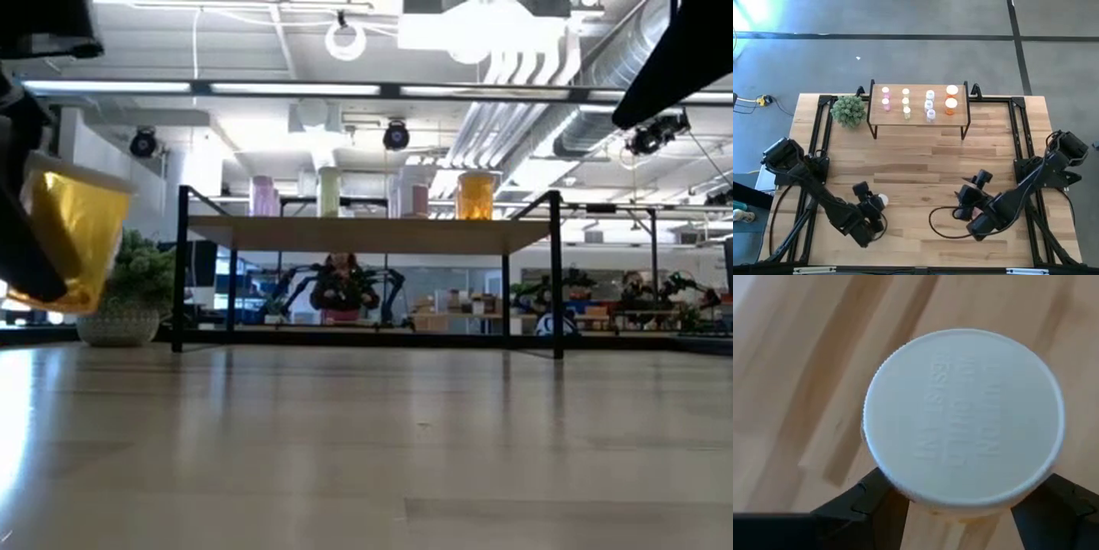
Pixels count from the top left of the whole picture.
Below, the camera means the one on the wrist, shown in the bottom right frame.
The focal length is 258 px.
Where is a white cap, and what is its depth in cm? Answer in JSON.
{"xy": [963, 418], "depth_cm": 6.3}
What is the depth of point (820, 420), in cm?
19.9
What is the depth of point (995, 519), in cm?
14.4
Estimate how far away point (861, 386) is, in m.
0.197
